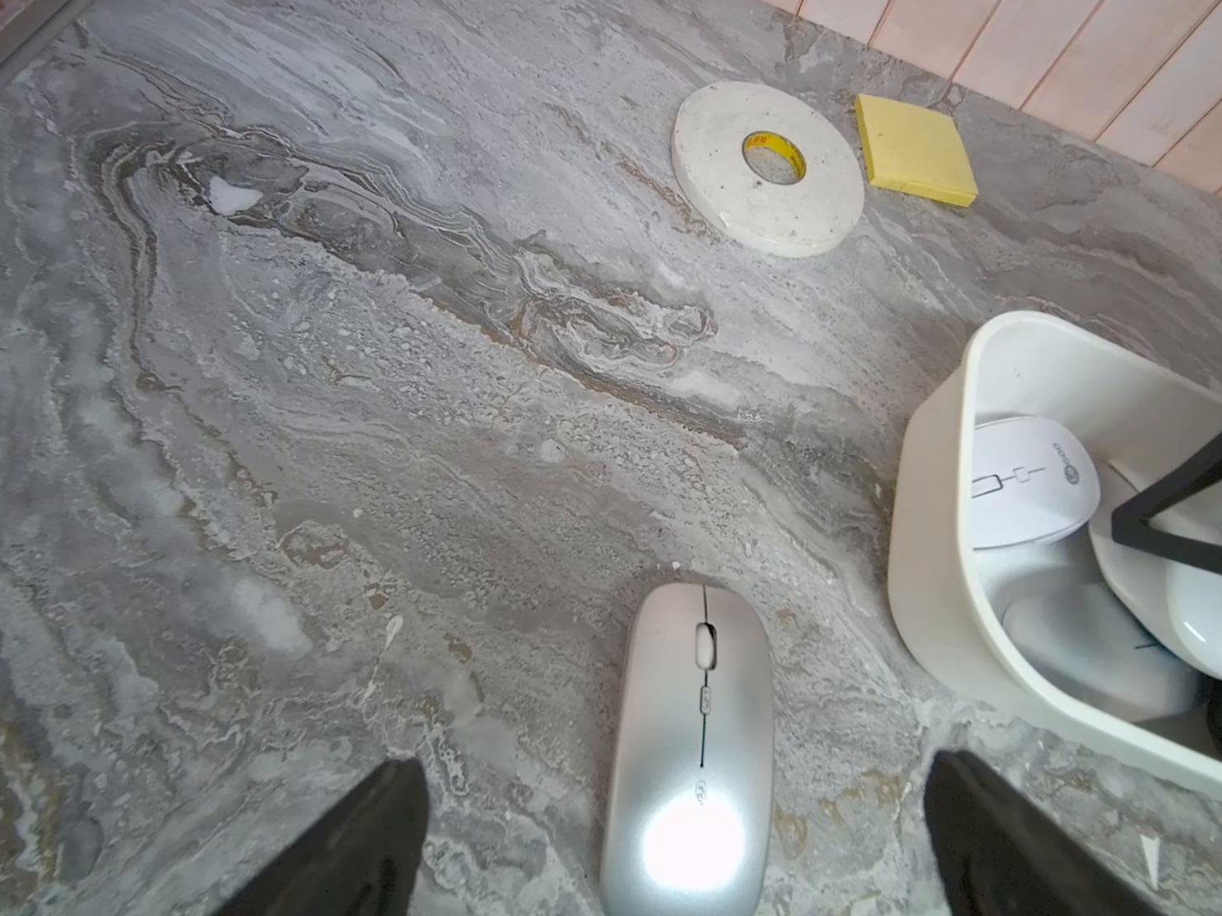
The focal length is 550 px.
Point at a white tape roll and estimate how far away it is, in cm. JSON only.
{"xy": [797, 219], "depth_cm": 31.6}
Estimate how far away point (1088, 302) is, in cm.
37.0
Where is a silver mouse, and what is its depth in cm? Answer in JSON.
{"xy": [693, 749], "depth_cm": 18.2}
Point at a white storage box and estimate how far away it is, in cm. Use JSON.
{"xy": [1037, 366], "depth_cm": 25.8}
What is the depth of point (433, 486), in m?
0.220
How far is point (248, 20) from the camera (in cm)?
28.5
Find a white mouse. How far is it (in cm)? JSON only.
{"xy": [1032, 472], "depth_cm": 25.7}
